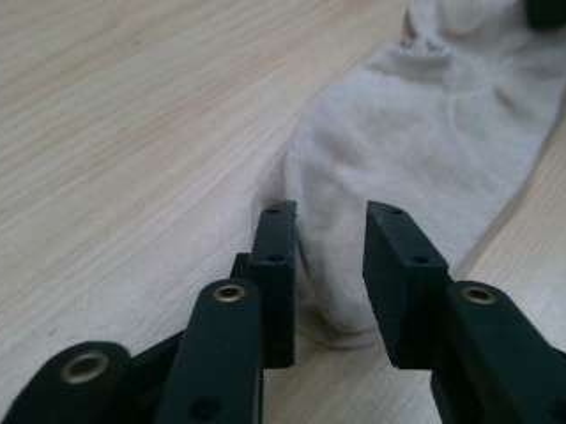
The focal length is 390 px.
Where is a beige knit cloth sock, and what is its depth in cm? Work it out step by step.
Position in the image: (420, 136)
Edge pixels: (322, 94), (490, 224)
Size in pixels = √((490 − 322)² + (224 − 94)²) = 212 px
Real size ≈ 8.8 cm
Depth = focal length × real size / size in pixels = 390 × 8.8 / 212 = 16.2 cm
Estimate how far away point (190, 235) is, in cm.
14.4
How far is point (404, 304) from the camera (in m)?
0.07
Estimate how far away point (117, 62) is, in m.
0.19
